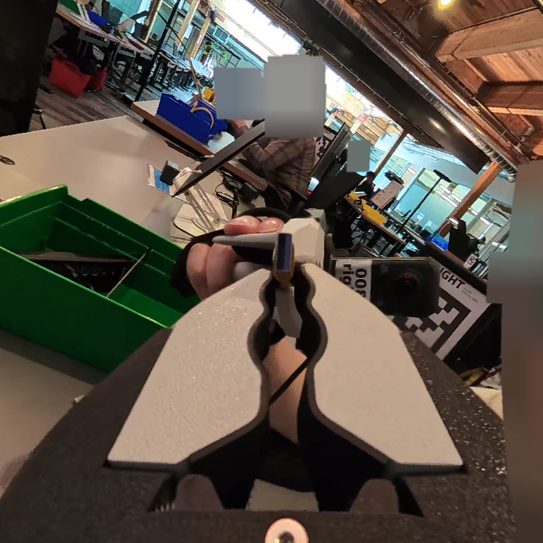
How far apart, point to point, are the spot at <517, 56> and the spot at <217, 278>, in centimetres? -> 639.3
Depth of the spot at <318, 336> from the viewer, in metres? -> 0.094
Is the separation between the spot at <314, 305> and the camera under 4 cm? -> no
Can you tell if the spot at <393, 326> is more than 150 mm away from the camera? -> no
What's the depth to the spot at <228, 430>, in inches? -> 2.6
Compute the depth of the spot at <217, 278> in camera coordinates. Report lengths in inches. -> 9.4
